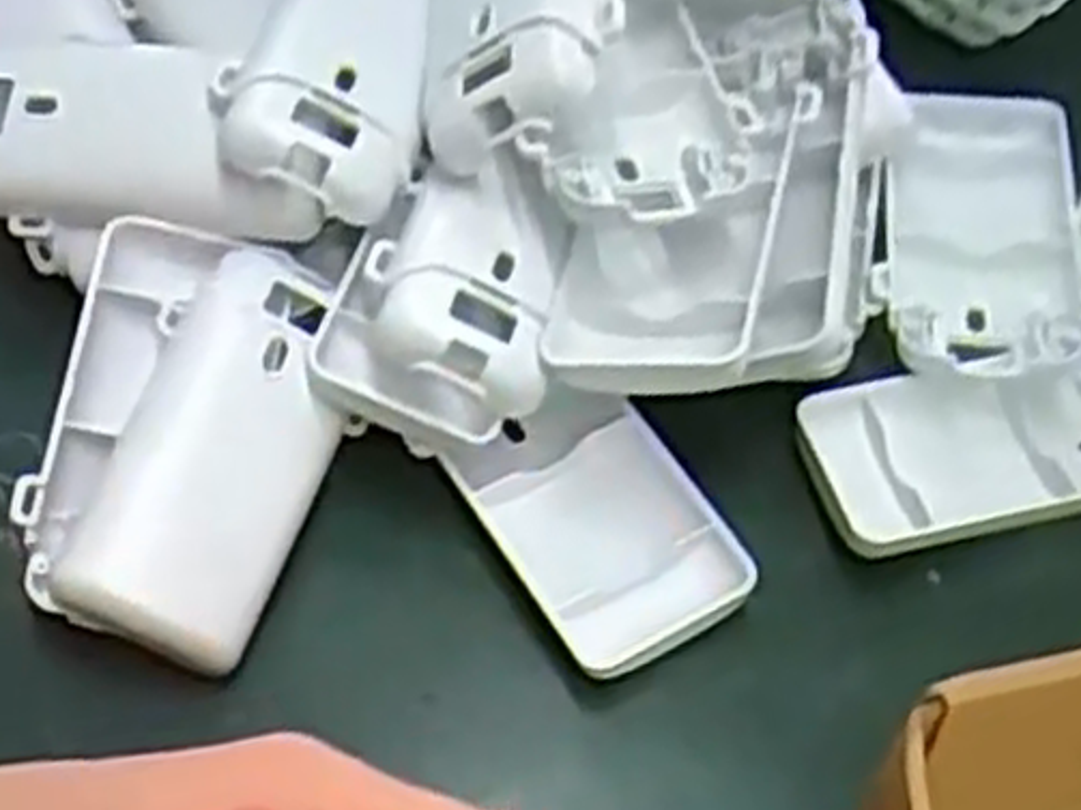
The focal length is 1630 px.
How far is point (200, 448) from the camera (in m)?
0.352
